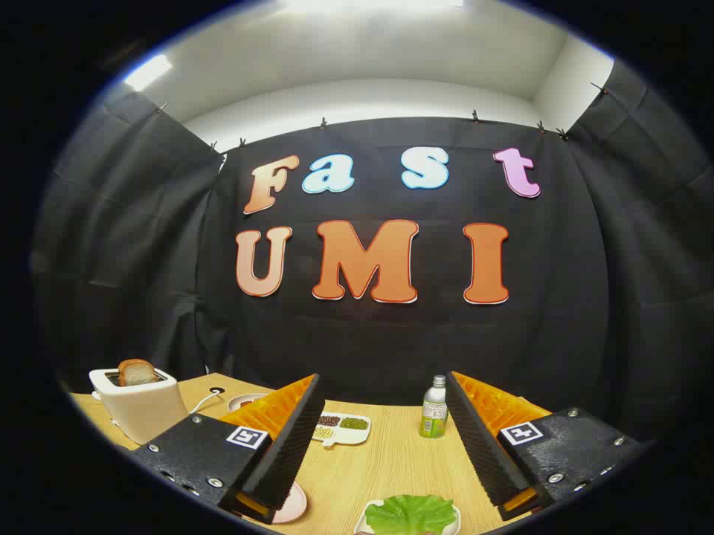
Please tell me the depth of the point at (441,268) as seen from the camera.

785 mm

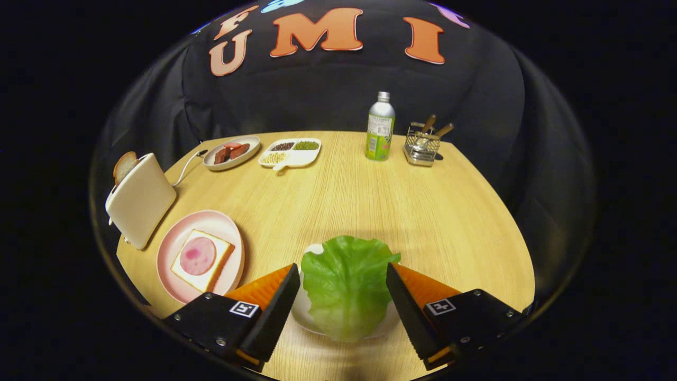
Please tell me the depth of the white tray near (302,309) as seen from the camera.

164 mm

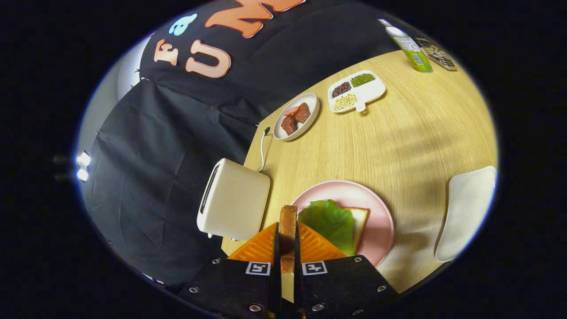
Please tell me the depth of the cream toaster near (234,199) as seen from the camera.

321 mm

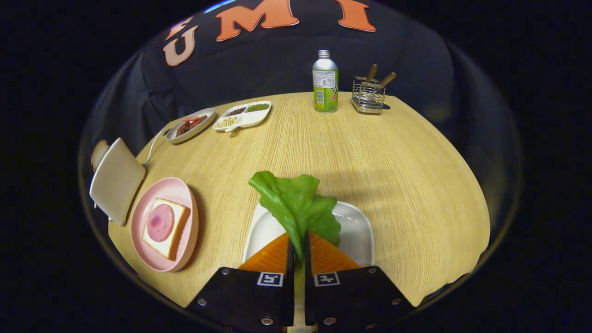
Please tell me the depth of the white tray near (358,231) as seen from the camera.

157 mm

